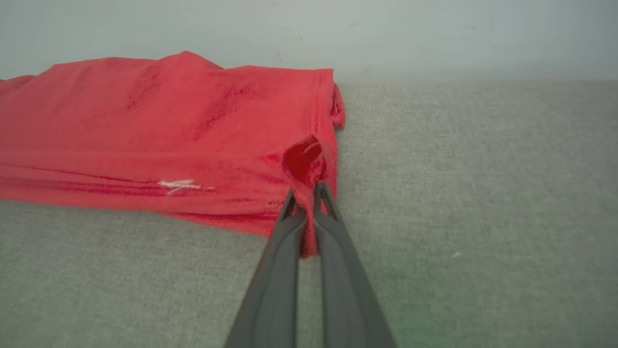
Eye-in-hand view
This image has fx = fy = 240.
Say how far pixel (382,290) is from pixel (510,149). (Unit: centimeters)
12.5 cm
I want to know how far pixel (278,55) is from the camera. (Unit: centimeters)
33.9 cm
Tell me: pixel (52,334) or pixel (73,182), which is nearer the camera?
pixel (52,334)
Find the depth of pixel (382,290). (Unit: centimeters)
10.9 cm
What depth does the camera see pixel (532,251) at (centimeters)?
11.1 cm
